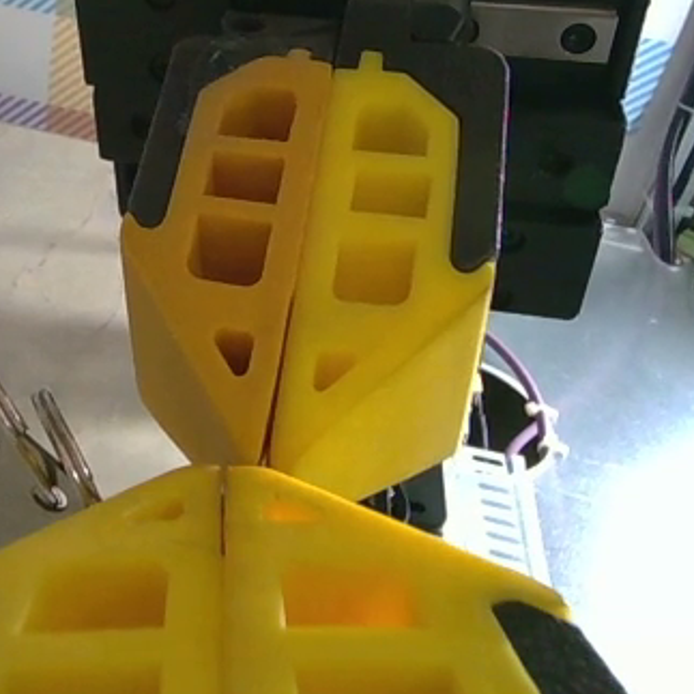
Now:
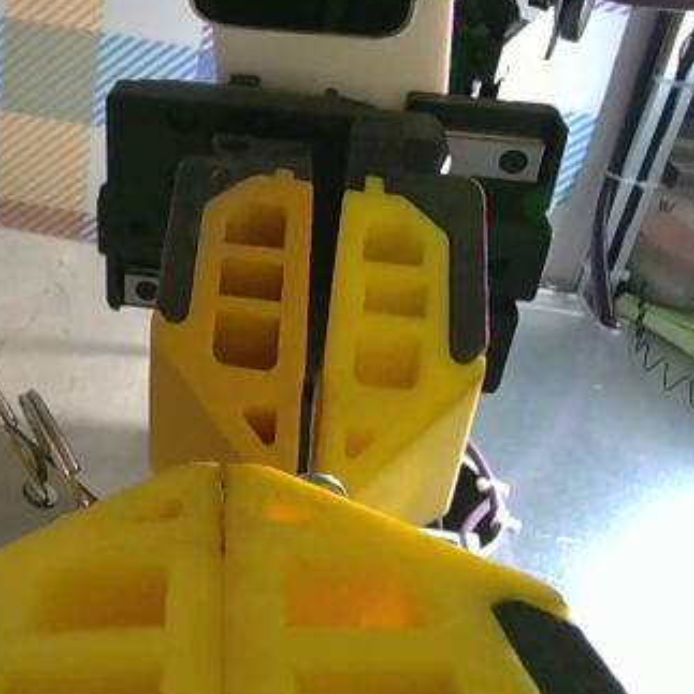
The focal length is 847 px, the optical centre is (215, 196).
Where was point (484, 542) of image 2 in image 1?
[530, 465]
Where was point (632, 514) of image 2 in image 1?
[683, 447]
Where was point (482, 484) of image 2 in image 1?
[531, 408]
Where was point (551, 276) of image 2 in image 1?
[613, 208]
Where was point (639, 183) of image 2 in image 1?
out of view
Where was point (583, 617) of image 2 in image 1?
[627, 542]
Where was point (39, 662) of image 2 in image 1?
on the gripper
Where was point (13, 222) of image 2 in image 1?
[65, 130]
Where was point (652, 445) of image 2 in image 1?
out of view
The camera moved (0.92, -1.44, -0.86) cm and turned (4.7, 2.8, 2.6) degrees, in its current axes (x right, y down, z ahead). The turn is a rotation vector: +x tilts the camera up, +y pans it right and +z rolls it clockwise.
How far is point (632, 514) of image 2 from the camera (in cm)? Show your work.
In image 1: (683, 447)
Lens distortion: small
With the camera's turn undone = (683, 447) rotated by (-4.7, -2.8, -2.6) degrees = (654, 496)
Shift in x = 654 - 632 = 22 px
Pixels from centre = 654 - 215 = 439 px
Depth = (focal length × move right - pixels from centre × move ahead) / shift = (847 × 0.92 - 439 × (-0.86)) / 22 = (779.24 - (-377.54)) / 22 = 1156.78 / 22 = 52.6 cm
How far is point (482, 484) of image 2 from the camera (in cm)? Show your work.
In image 1: (531, 408)
Lens distortion: small
With the camera's turn undone = (531, 408) rotated by (-4.7, -2.8, -2.6) degrees = (502, 465)
Shift in x = 502 - 482 = 20 px
Pixels from centre = 502 - 215 = 287 px
Depth = (focal length × move right - pixels from centre × move ahead) / shift = (847 × 0.92 - 287 × (-0.86)) / 20 = (779.24 - (-246.82)) / 20 = 1026.06 / 20 = 51.3 cm
